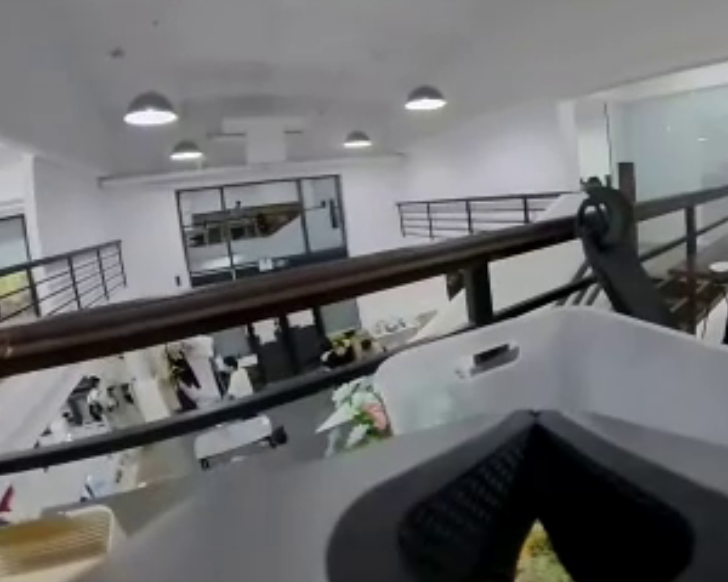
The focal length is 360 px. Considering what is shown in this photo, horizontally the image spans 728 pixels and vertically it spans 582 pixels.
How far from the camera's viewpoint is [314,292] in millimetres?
732

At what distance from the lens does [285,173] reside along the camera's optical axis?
6963 mm

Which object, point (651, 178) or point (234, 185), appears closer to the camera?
point (651, 178)

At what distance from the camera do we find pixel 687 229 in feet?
4.256

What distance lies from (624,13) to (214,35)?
4637mm

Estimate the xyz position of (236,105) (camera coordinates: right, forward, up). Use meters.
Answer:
(-2.216, 5.758, 2.843)

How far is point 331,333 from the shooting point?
896.8 centimetres

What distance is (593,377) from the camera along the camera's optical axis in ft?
1.225

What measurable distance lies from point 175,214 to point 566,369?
7.822m

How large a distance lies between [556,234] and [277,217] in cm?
688.8

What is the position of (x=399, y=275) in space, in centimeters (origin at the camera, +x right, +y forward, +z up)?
(7.1, 78.2, 3.2)

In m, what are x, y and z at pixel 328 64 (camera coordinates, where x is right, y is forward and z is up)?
(-0.737, 5.096, 3.308)

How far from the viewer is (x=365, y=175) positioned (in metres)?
6.905

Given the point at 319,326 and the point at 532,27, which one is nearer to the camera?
the point at 532,27

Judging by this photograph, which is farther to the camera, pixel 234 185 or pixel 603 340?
pixel 234 185

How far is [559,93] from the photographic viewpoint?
3359 mm

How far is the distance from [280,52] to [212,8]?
1316 millimetres

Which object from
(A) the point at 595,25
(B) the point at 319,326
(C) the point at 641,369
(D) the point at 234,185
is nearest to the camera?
(C) the point at 641,369

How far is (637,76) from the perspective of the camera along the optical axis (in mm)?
2424

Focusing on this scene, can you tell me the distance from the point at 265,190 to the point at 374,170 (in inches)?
82.76

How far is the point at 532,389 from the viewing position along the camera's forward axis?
396 mm

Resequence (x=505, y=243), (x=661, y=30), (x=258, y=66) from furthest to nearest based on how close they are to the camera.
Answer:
(x=258, y=66) → (x=661, y=30) → (x=505, y=243)

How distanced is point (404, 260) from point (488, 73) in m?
4.735
